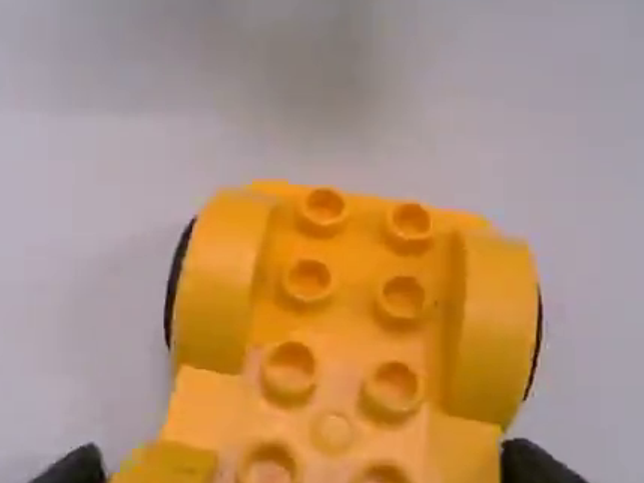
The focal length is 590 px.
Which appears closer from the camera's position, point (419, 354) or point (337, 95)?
point (419, 354)

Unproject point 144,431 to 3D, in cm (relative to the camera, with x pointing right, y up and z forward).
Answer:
(-3.3, -3.5, 10.5)

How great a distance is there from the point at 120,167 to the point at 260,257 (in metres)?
0.064

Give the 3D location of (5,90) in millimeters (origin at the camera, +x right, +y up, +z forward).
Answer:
(-85, 40, 155)

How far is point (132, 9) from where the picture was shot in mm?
179

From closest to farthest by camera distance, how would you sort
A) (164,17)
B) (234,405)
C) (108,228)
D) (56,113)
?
(234,405), (108,228), (56,113), (164,17)

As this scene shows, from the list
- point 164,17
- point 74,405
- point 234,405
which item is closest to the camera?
point 234,405

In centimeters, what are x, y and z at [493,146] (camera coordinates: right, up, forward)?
(4.4, 2.5, 15.4)

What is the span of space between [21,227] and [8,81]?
5.2 cm

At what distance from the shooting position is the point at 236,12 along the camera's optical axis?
7.12 inches

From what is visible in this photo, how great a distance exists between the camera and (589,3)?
0.641ft

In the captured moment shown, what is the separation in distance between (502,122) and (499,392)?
9.3cm

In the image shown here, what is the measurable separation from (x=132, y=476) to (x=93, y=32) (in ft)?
0.460

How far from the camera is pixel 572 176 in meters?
0.150

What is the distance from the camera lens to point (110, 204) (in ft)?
0.441

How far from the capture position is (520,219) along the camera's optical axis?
0.460 feet

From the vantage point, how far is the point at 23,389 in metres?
0.108

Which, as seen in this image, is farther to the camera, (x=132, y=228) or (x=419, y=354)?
(x=132, y=228)

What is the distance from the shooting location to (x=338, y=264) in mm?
101

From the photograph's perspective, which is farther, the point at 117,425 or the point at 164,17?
the point at 164,17

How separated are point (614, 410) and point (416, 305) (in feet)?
0.164

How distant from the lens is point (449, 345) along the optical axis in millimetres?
90

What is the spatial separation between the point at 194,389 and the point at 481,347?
4.3 cm
